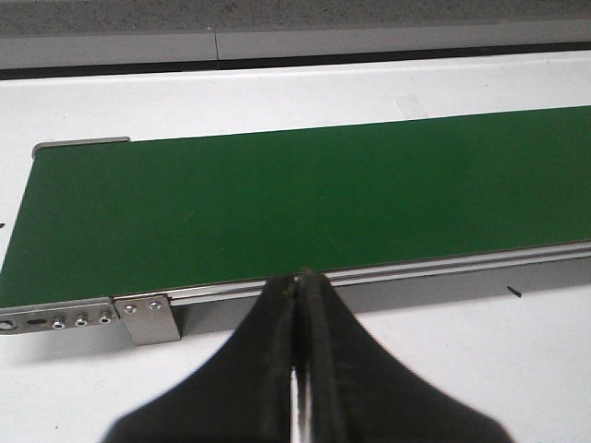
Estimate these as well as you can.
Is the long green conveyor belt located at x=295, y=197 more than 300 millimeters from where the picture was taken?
Yes.

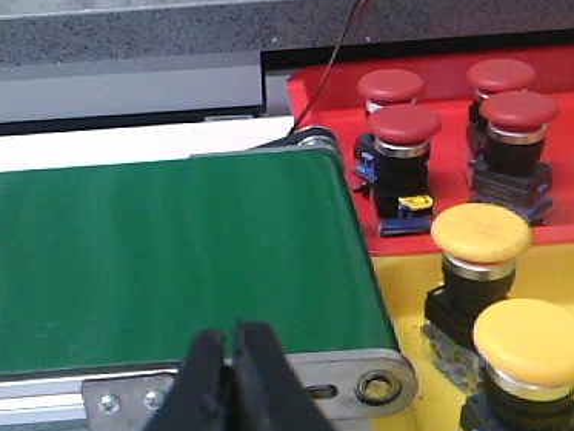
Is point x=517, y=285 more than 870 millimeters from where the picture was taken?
No.

